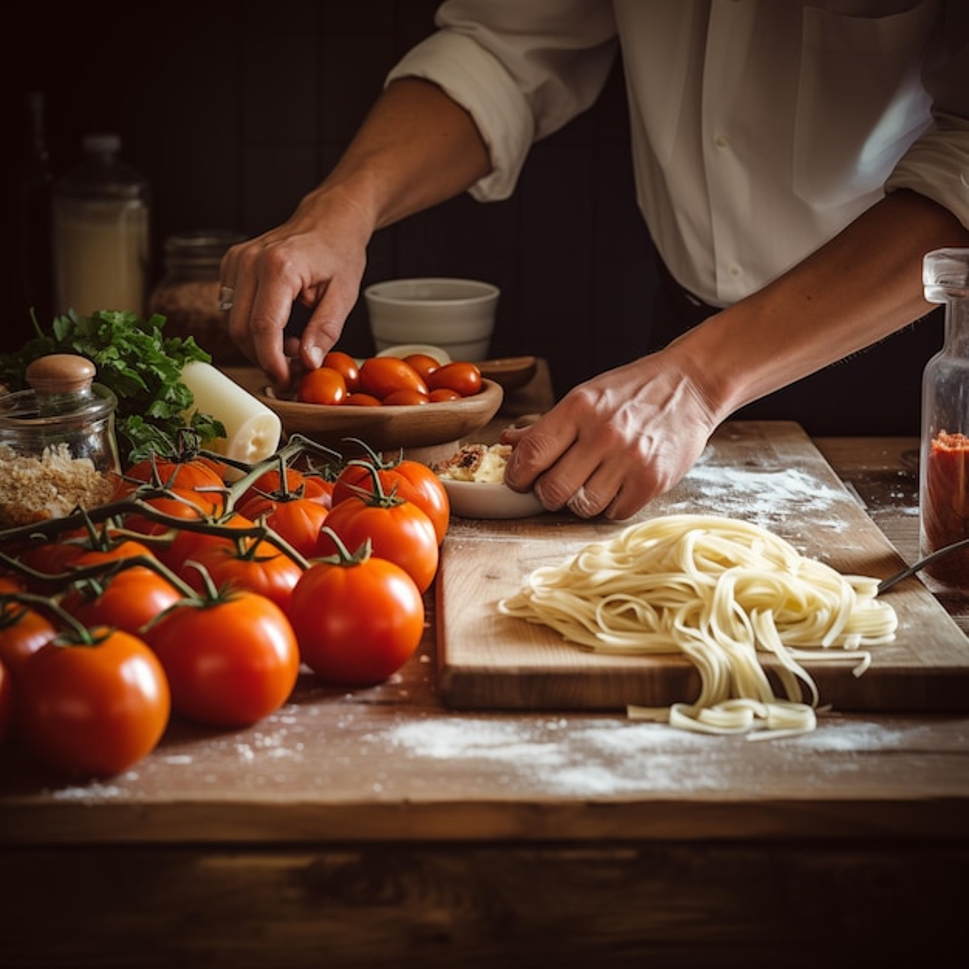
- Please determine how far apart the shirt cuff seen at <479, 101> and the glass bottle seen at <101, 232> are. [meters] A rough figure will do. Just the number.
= 0.4
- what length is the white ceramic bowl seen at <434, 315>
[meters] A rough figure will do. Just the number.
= 0.1
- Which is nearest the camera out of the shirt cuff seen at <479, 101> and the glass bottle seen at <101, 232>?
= shirt cuff
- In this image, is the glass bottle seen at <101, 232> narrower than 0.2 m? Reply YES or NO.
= YES.
